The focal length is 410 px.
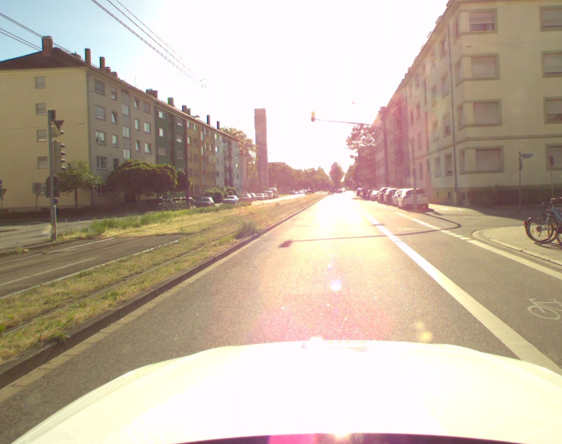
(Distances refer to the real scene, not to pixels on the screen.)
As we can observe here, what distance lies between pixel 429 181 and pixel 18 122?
4320cm

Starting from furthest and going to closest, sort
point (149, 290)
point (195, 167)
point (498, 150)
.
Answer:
point (195, 167) → point (498, 150) → point (149, 290)

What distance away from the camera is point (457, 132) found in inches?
1093

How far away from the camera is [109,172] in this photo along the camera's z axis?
49338mm

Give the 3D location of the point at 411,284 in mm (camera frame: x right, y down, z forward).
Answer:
(2102, 977, 6398)

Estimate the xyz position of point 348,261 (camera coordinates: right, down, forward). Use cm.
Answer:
(146, 80, 852)

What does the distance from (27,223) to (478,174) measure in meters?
36.1

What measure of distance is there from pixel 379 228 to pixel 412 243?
425 cm

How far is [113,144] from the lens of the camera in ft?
168

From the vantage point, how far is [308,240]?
12485mm

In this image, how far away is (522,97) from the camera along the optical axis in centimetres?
2493

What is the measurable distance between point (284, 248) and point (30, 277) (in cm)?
543

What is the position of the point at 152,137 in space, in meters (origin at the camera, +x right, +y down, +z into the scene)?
(-18.00, -12.01, 59.94)

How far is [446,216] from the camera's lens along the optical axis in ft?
64.5

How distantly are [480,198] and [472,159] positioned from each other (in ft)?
11.6

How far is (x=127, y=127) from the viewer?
53461mm

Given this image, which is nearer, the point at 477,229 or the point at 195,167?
the point at 477,229

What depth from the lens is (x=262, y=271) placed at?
26.1 ft

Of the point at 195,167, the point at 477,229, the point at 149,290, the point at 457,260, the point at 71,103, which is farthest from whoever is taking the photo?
the point at 195,167

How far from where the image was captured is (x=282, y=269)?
807cm

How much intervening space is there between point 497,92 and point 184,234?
22.2 meters

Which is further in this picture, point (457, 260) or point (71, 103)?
point (71, 103)

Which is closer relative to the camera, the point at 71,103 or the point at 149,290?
the point at 149,290
